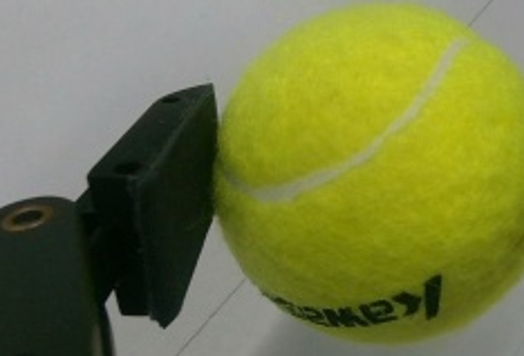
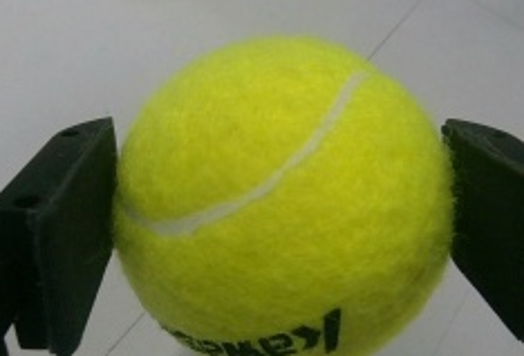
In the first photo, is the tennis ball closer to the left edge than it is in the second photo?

no

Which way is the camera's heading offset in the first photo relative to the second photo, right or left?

left

